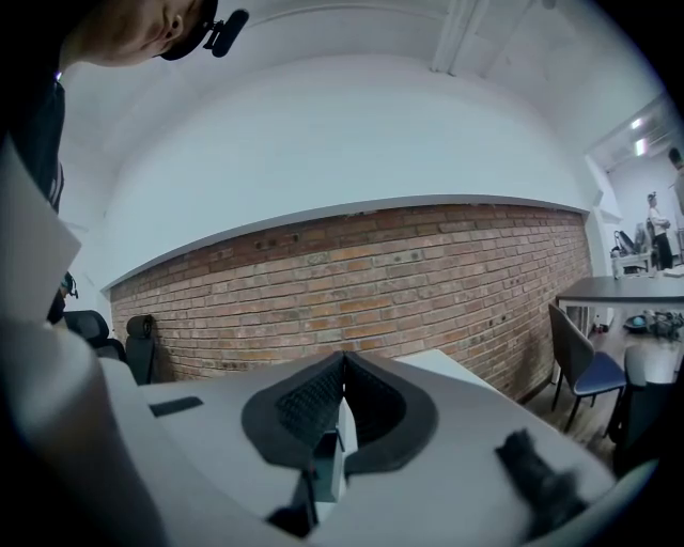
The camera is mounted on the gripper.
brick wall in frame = True
